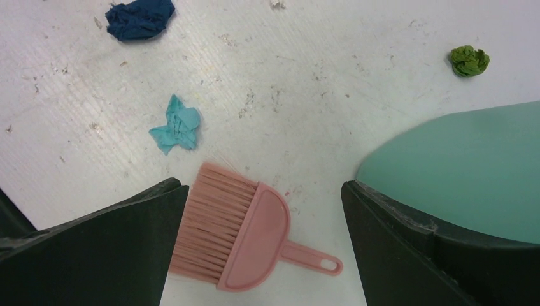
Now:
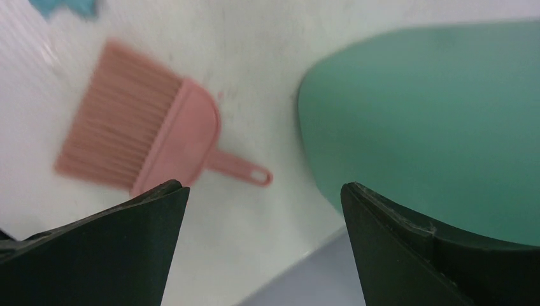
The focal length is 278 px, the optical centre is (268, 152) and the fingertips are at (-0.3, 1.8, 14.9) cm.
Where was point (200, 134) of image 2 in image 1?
[273, 228]
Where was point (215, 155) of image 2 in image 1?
[287, 246]
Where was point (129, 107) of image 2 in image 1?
[217, 211]
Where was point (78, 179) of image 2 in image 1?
[177, 275]
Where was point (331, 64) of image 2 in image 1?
[380, 156]
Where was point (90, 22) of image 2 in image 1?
[192, 151]
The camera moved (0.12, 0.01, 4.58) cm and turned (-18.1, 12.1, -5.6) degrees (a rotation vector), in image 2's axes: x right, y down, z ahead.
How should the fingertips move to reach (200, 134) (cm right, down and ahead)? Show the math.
Same point in image 1: (273, 228)
Lens distortion: small
With the camera's turn undone = (273, 228) rotated by (18.1, -12.1, 5.6) degrees = (211, 136)
Disparity in x = 211 - 200 = 11 px
Pixels from centre = 211 - 268 = -57 px
Depth = (focal length * move right - pixels from centre * move ahead) / disparity = (278 * 0.12 - (-57) * 4.58) / 11 = (33.36 - (-261.06)) / 11 = 294.42 / 11 = 26.8 cm
Right of the camera = (x - centre x) * depth / focal length = (200 - 268) * 26.8 / 278 = -6.6 cm
Down from the camera = (y - centre y) * depth / focal length = (134 - 152) * 26.8 / 278 = -1.7 cm
From the fingertips = (right, down, depth) - fingertips = (-6.6, -1.7, 26.8) - (-0.3, 1.8, 14.9) = (-6.3, -3.5, 11.9) cm
Between the fingers? no
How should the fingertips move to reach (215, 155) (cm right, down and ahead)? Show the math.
Same point in image 1: (287, 246)
Lens distortion: small
With the camera's turn undone = (287, 246) rotated by (18.1, -12.1, 5.6) degrees = (223, 154)
Disparity in x = 223 - 215 = 8 px, too small to triangulate
Depth ≈ 28.0 cm
Right of the camera = (x - centre x) * depth / focal length = (215 - 268) * 28.0 / 278 = -5.3 cm
Down from the camera = (y - centre y) * depth / focal length = (155 - 152) * 28.0 / 278 = 0.3 cm
From the fingertips = (right, down, depth) - fingertips = (-5.3, 0.3, 28.0) - (-0.3, 1.8, 14.9) = (-5.0, -1.5, 13.1) cm
Between the fingers? no
